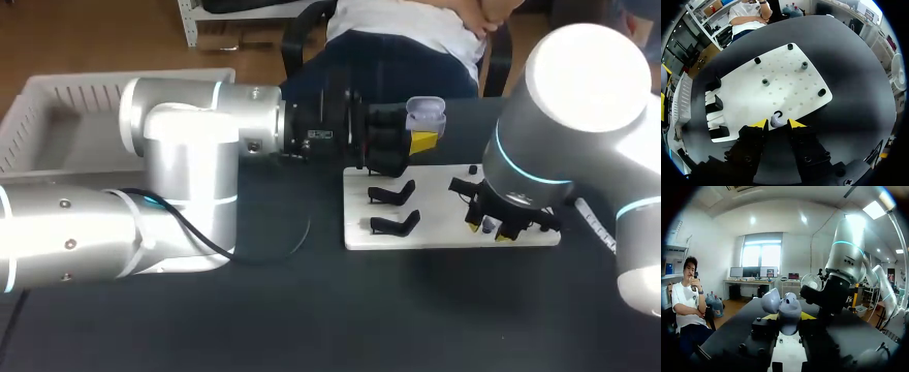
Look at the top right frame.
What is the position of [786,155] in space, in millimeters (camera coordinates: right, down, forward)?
(11, 114, 111)

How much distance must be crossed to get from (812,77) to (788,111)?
0.076m

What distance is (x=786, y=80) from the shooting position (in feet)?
0.489

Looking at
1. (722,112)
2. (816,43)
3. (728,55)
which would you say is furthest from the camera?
(728,55)

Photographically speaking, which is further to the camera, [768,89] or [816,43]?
[816,43]

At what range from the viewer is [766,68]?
16.5cm

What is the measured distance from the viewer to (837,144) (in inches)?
3.93

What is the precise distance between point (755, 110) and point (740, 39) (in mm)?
273

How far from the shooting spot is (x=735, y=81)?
168mm

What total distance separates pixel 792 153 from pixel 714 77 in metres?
0.298

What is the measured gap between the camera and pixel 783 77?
0.152 metres

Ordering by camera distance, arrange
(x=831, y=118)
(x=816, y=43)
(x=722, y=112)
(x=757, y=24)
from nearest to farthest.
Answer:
(x=831, y=118) < (x=722, y=112) < (x=816, y=43) < (x=757, y=24)

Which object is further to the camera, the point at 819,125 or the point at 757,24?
the point at 757,24

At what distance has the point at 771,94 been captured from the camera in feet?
0.474

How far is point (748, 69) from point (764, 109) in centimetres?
9.7

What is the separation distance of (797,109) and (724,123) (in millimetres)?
155

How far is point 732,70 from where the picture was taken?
191mm

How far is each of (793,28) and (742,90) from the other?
0.248m

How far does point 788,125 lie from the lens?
0.098 metres

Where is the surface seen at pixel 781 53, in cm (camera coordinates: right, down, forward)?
(0.1, -8.3, 17.3)

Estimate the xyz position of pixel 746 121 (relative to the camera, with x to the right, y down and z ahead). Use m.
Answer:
(-0.062, 0.057, 0.135)

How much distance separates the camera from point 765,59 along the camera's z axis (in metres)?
0.173

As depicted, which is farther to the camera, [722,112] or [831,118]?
[722,112]
